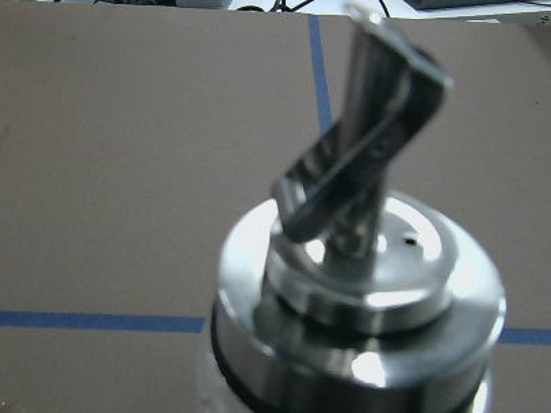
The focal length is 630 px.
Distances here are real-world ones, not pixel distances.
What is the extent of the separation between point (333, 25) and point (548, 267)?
340 mm

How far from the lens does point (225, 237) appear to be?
364mm

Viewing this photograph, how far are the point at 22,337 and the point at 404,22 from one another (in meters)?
0.479

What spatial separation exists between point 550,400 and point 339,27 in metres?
0.418

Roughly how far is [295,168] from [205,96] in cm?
39.9

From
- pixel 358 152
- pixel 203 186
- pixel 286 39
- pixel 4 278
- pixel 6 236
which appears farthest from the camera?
pixel 286 39

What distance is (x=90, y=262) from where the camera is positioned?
34.0 cm

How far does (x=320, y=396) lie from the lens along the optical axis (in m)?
0.100

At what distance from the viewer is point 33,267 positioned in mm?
334

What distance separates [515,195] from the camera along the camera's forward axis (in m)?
0.417

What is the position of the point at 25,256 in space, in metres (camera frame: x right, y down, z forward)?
(-0.138, 0.028, 0.339)

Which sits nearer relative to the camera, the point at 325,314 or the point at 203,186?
the point at 325,314

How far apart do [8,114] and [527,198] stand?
1.196 ft

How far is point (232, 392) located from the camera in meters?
0.112

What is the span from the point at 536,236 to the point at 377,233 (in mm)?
314

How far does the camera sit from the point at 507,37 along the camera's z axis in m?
0.619

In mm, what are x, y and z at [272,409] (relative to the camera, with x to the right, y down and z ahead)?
(0, 35, 107)

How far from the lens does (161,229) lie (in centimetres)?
36.5

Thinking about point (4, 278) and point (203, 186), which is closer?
point (4, 278)

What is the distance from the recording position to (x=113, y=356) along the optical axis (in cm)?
29.1

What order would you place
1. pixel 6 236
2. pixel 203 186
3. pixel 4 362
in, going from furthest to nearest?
pixel 203 186, pixel 6 236, pixel 4 362

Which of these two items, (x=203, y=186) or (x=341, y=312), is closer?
(x=341, y=312)

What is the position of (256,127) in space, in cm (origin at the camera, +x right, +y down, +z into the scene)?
(-1.4, -5.7, 45.9)
